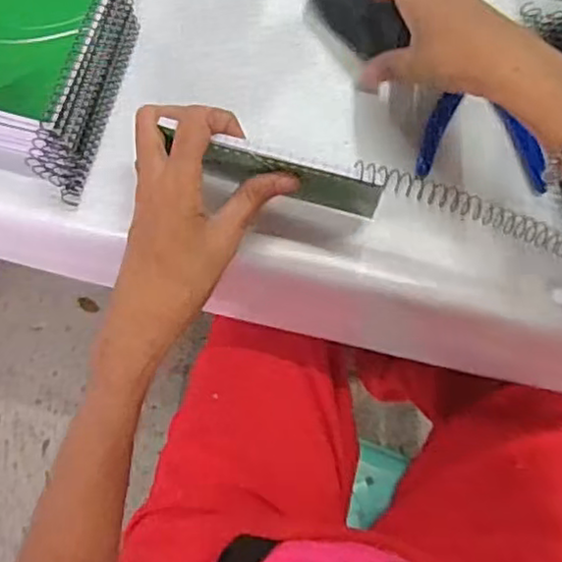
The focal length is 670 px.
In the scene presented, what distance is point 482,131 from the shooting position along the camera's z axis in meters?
0.478

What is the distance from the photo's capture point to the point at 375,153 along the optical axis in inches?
18.80

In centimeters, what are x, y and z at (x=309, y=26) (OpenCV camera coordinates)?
(2.2, -19.6, 49.4)

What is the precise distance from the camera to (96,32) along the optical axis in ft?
1.321

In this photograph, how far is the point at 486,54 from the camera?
370 mm

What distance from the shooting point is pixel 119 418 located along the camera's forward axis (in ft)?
1.195

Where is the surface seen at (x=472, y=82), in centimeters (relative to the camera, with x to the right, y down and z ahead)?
(10.4, -11.4, 38.0)

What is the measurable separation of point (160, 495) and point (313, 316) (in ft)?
0.649

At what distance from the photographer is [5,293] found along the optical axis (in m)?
1.189

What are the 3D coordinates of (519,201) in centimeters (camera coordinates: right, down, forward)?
(15.5, -5.9, 47.8)

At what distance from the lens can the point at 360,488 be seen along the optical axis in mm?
672

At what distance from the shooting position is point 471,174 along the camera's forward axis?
48.4 centimetres

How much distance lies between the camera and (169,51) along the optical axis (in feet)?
1.577
